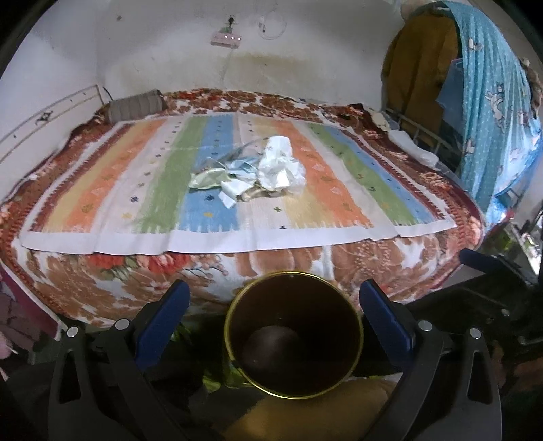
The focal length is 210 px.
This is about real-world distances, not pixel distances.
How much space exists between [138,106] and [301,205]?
3.738 feet

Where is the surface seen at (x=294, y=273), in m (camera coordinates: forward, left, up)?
(0.399, -0.038, -0.097)

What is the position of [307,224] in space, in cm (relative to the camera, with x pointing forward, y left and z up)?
(43.0, -6.8, 0.0)

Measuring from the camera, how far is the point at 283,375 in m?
0.42

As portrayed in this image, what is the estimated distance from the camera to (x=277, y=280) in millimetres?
401

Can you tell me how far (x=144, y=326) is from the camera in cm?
6.3

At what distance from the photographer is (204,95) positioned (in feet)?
3.58

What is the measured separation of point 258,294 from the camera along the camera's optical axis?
403mm

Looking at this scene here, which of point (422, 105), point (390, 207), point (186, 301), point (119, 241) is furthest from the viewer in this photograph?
point (422, 105)

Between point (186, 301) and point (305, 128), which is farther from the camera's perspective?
point (305, 128)

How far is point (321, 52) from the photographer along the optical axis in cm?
100.7

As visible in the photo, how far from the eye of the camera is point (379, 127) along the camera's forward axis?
1.17m

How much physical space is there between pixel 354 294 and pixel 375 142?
93.6 cm

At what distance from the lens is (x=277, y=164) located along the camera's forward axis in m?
0.43

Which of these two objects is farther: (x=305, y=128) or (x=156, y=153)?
(x=305, y=128)

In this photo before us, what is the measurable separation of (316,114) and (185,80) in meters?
0.89

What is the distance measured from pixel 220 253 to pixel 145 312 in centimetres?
28.6

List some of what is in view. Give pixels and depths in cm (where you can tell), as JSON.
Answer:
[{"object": "grey pillow", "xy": [135, 105], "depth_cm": 87.0}, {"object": "striped cloth", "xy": [101, 176], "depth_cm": 44.9}, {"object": "blue sheet", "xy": [492, 101]}, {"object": "brown floral blanket", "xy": [390, 268], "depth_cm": 44.6}]
